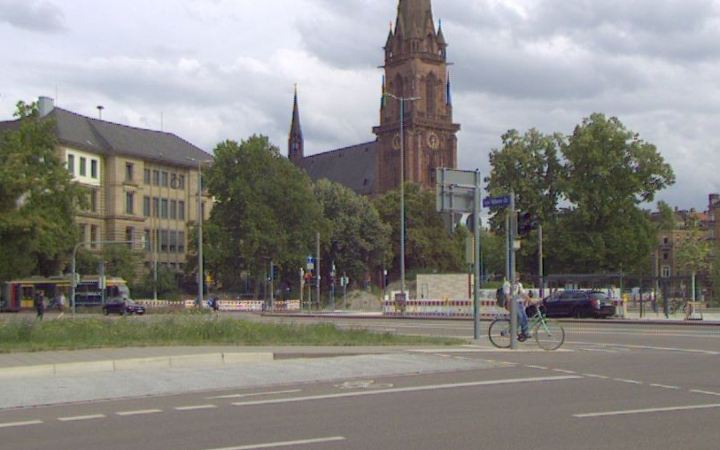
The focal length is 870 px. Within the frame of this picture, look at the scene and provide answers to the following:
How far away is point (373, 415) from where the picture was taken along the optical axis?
8.85 metres

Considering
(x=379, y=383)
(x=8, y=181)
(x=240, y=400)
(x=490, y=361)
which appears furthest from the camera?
(x=8, y=181)

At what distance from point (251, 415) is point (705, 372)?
26.3 feet

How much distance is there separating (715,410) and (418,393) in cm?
341

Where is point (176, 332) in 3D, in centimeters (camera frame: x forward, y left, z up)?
(2030, 432, -245)

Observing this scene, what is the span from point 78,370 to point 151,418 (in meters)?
5.54

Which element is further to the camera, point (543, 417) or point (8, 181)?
point (8, 181)

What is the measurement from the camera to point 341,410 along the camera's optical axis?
937 centimetres

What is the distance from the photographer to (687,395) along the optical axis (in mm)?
10972

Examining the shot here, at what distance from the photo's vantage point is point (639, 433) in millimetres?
8267

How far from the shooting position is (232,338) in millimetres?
18798

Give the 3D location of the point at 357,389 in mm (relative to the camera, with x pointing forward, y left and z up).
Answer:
(11494, 42, -2102)

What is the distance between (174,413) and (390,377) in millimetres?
4087

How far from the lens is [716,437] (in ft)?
26.5

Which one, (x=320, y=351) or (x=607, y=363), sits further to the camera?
(x=320, y=351)

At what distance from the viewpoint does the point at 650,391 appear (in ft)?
36.6

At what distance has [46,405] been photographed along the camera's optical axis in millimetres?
10501

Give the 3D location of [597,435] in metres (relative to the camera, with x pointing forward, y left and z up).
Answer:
(8.19, -2.22, -1.90)

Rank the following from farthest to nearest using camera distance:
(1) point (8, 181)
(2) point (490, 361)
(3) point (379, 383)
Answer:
(1) point (8, 181) > (2) point (490, 361) > (3) point (379, 383)

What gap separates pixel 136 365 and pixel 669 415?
884 cm

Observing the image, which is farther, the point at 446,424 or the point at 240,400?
the point at 240,400

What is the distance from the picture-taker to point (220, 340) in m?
18.6

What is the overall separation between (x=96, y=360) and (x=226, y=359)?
2333 millimetres
